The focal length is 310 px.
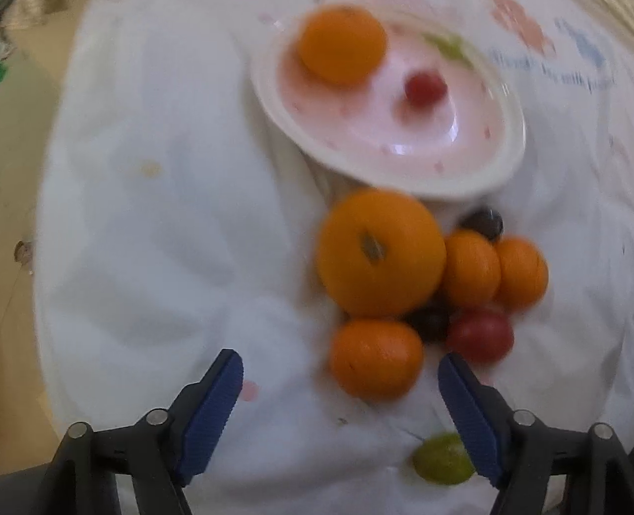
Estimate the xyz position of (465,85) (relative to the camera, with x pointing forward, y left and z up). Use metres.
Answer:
(0.201, -0.118, 0.144)

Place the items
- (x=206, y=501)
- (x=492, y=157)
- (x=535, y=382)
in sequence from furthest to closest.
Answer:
(x=492, y=157) → (x=535, y=382) → (x=206, y=501)

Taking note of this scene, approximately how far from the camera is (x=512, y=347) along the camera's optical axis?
137 mm

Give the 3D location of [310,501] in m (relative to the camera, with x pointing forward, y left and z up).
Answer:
(0.113, 0.006, -0.117)

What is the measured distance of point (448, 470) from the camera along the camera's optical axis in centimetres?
10.5

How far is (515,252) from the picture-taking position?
14.3 centimetres

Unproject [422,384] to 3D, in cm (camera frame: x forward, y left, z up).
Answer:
(13.9, -5.3, -6.4)

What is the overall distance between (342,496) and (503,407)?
9.6cm

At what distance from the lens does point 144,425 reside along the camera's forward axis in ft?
0.21

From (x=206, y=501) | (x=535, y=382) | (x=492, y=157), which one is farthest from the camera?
(x=492, y=157)

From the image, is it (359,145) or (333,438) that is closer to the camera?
(333,438)

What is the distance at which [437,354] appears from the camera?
0.14 meters

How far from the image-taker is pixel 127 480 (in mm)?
104

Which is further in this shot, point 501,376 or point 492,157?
point 492,157

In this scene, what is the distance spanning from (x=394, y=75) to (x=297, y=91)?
0.265 ft

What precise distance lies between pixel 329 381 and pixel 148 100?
197 millimetres

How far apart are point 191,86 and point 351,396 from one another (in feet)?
0.70

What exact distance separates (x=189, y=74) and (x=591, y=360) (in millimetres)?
334

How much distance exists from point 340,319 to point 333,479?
0.08 m

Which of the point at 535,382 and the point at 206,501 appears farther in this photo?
the point at 535,382

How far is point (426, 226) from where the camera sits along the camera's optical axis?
130 millimetres

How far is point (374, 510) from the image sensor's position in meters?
0.11

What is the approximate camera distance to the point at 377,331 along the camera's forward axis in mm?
126
